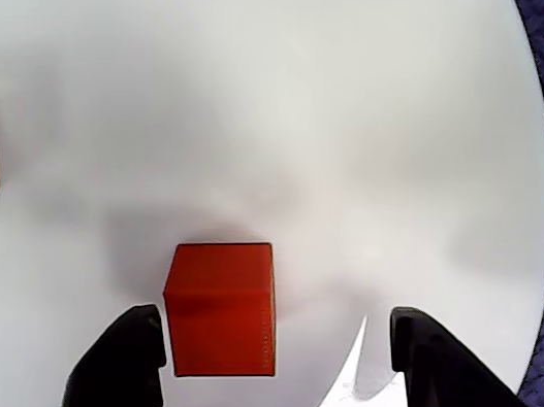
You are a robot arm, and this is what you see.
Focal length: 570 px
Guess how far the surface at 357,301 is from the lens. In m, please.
Approx. 0.138 m.
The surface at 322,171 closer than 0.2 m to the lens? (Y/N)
Y.
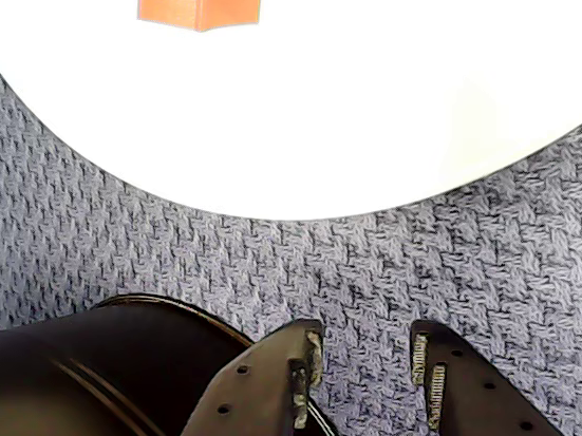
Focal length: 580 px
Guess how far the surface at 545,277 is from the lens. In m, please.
Approx. 0.126 m.
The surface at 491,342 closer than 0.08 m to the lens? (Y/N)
N.
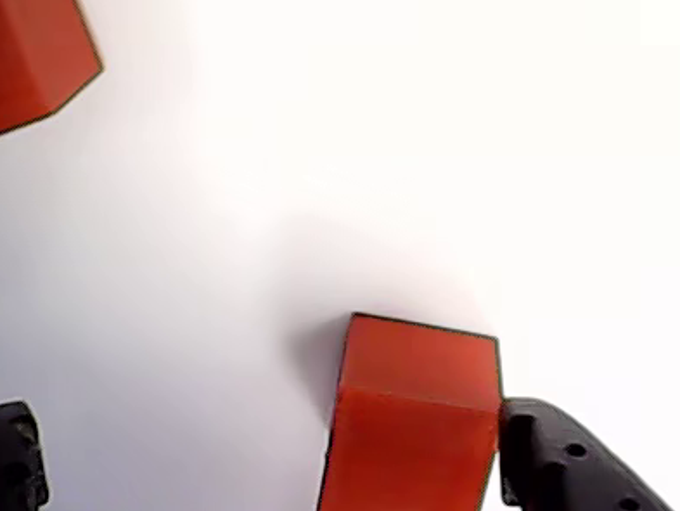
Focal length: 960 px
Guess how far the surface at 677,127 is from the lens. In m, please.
Approx. 0.125 m.
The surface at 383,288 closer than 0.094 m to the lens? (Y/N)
N.
